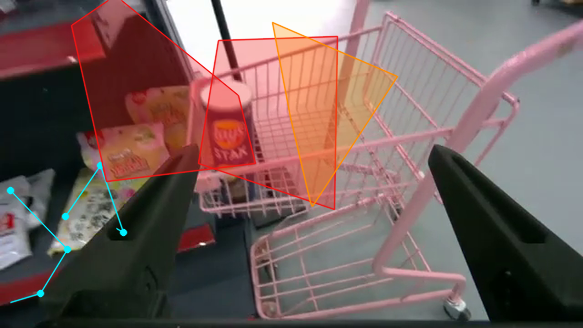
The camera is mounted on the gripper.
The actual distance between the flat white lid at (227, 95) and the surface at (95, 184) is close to 513 millimeters.
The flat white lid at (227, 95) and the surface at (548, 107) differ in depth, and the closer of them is the flat white lid at (227, 95).
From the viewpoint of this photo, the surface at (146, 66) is 663 millimeters away.
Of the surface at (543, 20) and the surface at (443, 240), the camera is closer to the surface at (443, 240).
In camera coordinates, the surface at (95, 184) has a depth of 710 millimeters.
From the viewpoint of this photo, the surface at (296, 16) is 2458 millimeters away.
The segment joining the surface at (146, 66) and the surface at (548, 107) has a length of 1941 millimeters.
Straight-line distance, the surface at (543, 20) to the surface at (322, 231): 2509 millimeters.
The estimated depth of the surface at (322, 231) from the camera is 1137 millimeters.
